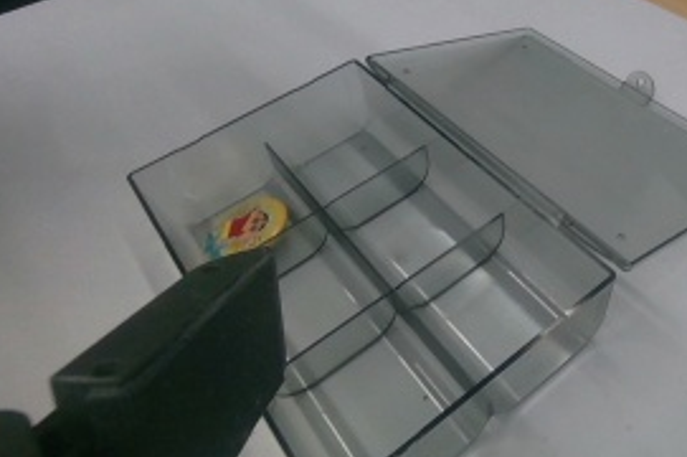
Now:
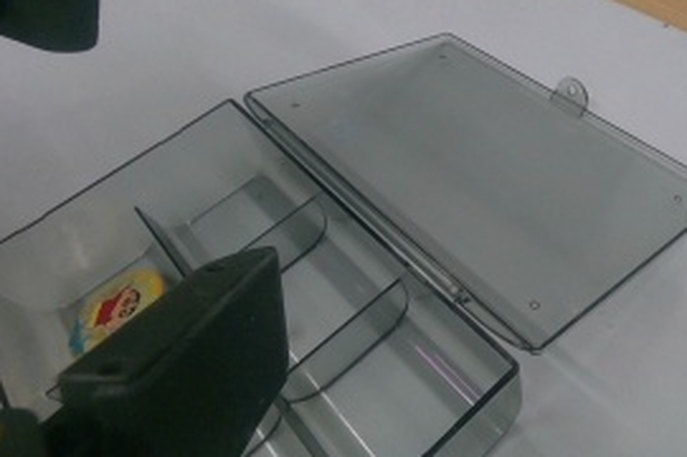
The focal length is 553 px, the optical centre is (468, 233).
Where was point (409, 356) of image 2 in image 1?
[502, 279]
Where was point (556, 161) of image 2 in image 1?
[625, 139]
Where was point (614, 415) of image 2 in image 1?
[677, 338]
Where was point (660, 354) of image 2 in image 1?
out of view
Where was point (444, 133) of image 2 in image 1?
[527, 109]
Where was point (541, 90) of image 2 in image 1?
[611, 80]
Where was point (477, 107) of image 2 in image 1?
[555, 91]
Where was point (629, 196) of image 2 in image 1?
out of view
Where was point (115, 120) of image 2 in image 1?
[228, 77]
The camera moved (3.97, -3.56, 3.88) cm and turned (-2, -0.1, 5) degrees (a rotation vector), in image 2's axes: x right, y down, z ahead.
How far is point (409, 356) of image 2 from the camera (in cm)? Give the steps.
Same point in image 1: (502, 279)
Lens distortion: small
Corrected for the turn = (502, 279) rotated by (2, 0.1, -5) degrees = (506, 256)
Parallax in y = 256 - 356 = -100 px
Pixels from centre = 256 - 233 = 23 px
Depth = (focal length × move down - pixels from centre × move ahead) / parallax = (553 × (-3.56) - 23 × 3.88) / (-100) = (-1968.68 - 89.24) / (-100) = -2057.92 / (-100) = 20.6 cm
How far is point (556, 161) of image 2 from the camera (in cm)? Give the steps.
Same point in image 1: (625, 139)
Lens distortion: small
Corrected for the turn = (625, 139) rotated by (2, 0.1, -5) degrees = (617, 105)
Parallax in x = 617 - 556 = 61 px
Pixels from centre = 617 - 468 = 149 px
Depth = (focal length × move right - pixels from centre × move ahead) / parallax = (553 × 3.97 - 149 × 3.88) / 61 = (2195.41 - 578.12) / 61 = 1617.29 / 61 = 26.5 cm
